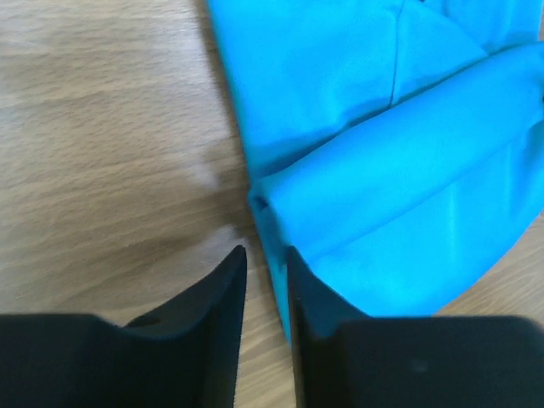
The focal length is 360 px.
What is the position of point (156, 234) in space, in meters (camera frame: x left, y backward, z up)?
(0.051, -0.157, -0.014)

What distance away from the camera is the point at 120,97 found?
0.136 meters

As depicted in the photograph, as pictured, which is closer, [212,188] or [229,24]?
[229,24]

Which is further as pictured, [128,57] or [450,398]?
[128,57]

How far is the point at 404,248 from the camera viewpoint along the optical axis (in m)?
0.223

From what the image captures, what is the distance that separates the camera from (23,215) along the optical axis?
0.131m

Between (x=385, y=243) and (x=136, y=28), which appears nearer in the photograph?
(x=136, y=28)

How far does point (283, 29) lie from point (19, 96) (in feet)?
0.335

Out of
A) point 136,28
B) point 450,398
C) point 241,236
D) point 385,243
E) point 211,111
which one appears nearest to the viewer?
point 450,398

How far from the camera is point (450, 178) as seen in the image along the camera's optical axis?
19.1cm

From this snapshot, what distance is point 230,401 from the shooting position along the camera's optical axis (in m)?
0.088

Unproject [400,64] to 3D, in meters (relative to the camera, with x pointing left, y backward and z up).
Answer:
(-0.067, -0.185, 0.073)

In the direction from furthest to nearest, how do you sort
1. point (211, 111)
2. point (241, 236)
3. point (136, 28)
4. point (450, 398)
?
point (241, 236) > point (211, 111) > point (136, 28) > point (450, 398)

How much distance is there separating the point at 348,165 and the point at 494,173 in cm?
14.9

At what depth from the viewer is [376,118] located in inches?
6.92

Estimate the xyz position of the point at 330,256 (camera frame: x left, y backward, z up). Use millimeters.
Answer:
(-32, -196, -29)

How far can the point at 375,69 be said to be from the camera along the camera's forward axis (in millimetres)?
178

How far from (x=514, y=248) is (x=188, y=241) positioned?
311 mm

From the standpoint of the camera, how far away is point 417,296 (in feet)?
0.777

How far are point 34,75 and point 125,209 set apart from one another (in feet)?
0.185

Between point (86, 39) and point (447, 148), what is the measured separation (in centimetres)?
17.0

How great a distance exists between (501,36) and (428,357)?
0.854 ft

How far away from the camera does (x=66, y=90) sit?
0.127 metres
